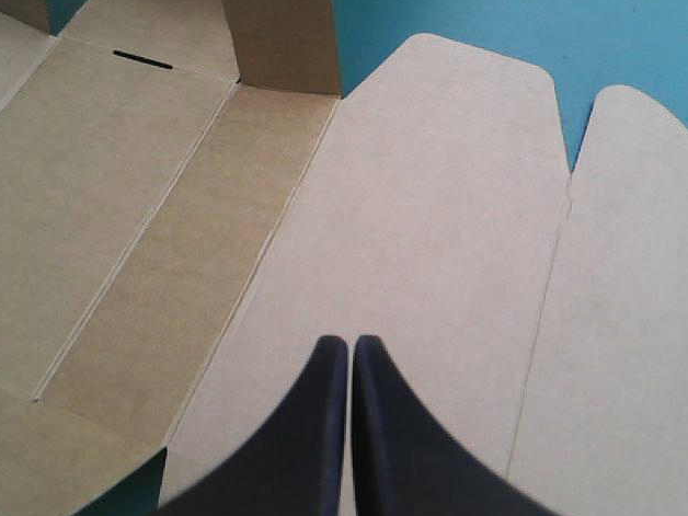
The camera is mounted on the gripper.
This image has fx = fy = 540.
(1) How much more remote from the camera is pixel <398, 109> than pixel <89, 400>?
Solution: 9.6 centimeters
(2) Find the depth of pixel <194, 336>.
Solution: 35.3 centimeters
(3) Camera distance of pixel <449, 382>?
Solution: 33.5 centimeters
